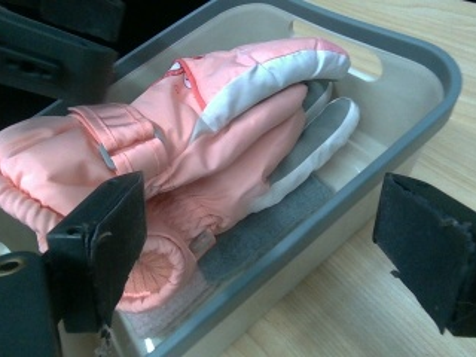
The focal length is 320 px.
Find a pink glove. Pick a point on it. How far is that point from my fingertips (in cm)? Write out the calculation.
Where the fingertips would meet: at (254, 197), depth: about 11.2 cm
Pink glove: at (167, 136), depth: about 14.6 cm
Ahead = object depth - fingertip depth = 14.6 - 11.2 = 3.4 cm
Right of the fingertips: about -3.6 cm
Down from the fingertips: about -2.5 cm
Distance = sqrt(ahead^2 + right^2 + down^2) = sqrt(3.4^2 + (-3.6)^2 + (-2.5)^2) = 5.5 cm
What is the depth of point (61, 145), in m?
0.13
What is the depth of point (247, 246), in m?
0.23
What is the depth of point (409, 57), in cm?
18.0
